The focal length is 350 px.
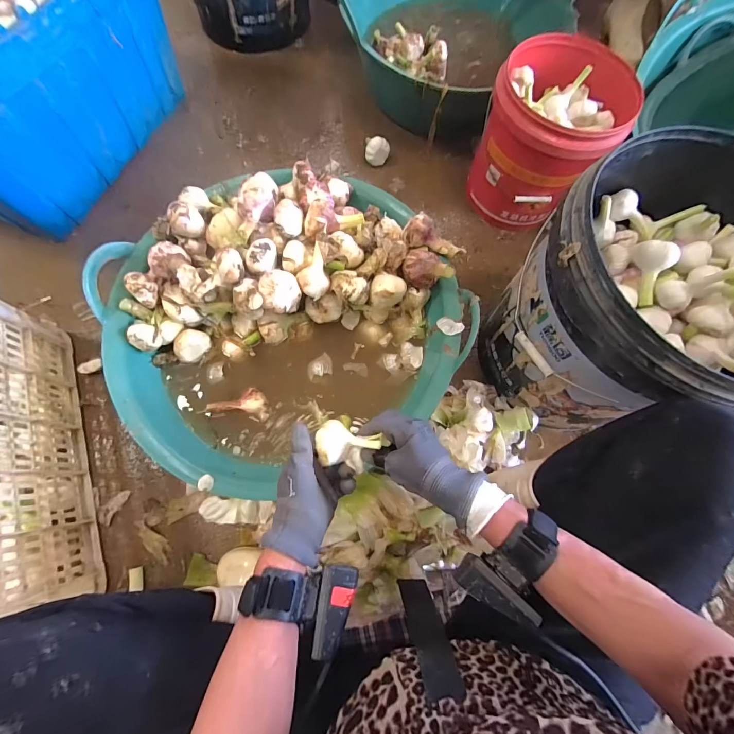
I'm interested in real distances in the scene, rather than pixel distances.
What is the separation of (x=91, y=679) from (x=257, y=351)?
0.420 m

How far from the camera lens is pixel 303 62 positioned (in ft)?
3.299

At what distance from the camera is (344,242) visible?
0.532 metres

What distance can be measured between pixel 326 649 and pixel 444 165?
3.286ft

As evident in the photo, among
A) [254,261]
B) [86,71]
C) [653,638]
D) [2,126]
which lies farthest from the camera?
[86,71]

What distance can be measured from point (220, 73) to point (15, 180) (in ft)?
2.086

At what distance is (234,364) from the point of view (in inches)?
22.87

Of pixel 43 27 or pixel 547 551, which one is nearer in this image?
pixel 547 551

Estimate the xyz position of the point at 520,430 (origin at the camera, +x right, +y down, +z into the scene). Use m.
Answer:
(0.285, 0.117, 0.646)

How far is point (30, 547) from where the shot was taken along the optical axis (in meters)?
0.471

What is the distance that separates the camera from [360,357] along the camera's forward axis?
1.947ft

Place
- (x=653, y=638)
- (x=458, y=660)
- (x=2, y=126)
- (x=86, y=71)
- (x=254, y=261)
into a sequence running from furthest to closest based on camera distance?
1. (x=86, y=71)
2. (x=2, y=126)
3. (x=254, y=261)
4. (x=458, y=660)
5. (x=653, y=638)

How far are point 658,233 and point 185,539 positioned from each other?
0.924m

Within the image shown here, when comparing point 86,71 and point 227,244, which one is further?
point 86,71

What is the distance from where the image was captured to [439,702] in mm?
253

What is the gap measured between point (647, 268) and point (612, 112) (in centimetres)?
39.7

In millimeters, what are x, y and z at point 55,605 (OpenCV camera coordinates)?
(-262, 200, 292)

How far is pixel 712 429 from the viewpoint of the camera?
0.983 feet

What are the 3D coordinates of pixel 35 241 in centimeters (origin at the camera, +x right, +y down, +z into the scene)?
(-73.6, -28.0, 77.2)

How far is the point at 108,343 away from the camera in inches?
19.96

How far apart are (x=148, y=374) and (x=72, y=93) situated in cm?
55.1

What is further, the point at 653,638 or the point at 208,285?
the point at 208,285

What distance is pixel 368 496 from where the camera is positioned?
47.0 cm
